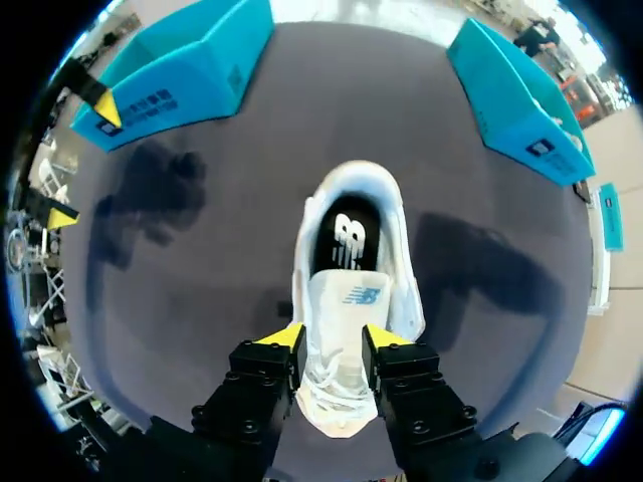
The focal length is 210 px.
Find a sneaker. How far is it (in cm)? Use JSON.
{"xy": [354, 280], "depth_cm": 15.0}
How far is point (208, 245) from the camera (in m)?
0.23
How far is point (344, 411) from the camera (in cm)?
15.0
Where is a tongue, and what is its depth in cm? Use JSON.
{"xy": [349, 300], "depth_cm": 15.0}
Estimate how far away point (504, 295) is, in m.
0.26
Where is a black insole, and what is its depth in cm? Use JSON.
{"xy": [347, 245], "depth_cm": 19.7}
